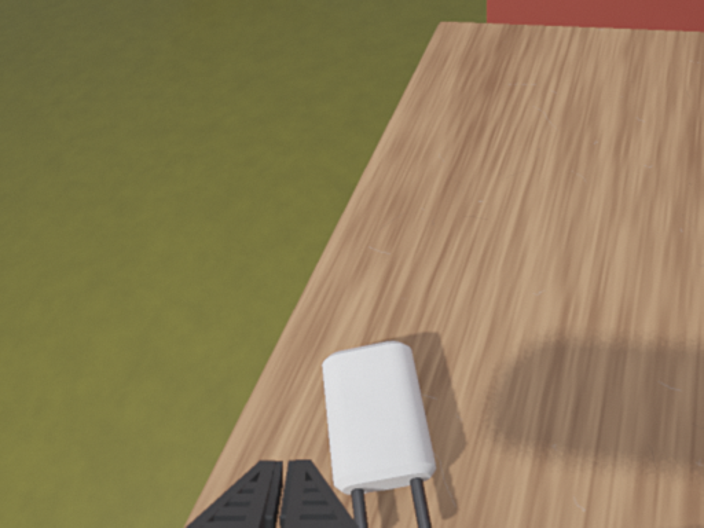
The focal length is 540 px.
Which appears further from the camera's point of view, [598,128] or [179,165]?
[179,165]

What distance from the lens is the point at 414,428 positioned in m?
0.173

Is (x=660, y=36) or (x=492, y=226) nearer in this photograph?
(x=492, y=226)

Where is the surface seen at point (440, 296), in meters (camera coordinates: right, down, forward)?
(0.036, 0.013, 0.218)

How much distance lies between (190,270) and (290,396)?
112.5 centimetres

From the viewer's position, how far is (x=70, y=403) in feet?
3.663

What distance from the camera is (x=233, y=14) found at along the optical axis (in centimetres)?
196.1

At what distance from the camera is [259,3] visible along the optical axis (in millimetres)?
1973

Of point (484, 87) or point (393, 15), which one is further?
point (393, 15)

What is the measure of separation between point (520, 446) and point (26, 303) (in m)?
1.407

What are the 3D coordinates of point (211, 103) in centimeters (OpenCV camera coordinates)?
(-43.1, -48.9, 165.6)

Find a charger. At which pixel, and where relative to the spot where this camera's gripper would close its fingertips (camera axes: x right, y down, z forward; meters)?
(377, 425), offset (0.023, 0.006, 0.056)

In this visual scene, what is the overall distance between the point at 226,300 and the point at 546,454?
1.079m

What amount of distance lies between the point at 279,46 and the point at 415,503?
1812 mm

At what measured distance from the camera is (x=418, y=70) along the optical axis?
30.9cm

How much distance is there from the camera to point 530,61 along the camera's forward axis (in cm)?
29.5

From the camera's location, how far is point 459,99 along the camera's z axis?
28.7 centimetres

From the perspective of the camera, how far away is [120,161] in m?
1.569
